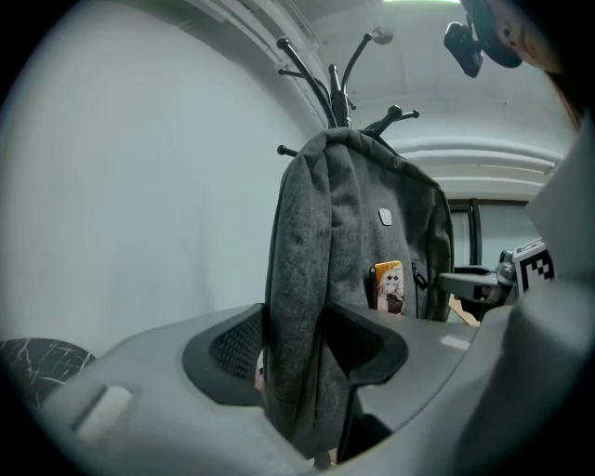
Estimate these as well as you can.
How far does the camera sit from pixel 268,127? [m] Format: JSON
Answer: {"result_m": 1.036}
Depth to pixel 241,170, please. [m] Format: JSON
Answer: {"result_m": 0.847}
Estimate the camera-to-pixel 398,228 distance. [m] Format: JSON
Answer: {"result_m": 0.169}
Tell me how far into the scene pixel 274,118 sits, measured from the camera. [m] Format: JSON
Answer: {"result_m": 1.101}
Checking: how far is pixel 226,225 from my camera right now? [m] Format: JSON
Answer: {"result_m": 0.768}
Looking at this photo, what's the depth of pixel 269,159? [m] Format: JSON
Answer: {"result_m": 1.069}
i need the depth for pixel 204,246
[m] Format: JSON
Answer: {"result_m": 0.659}
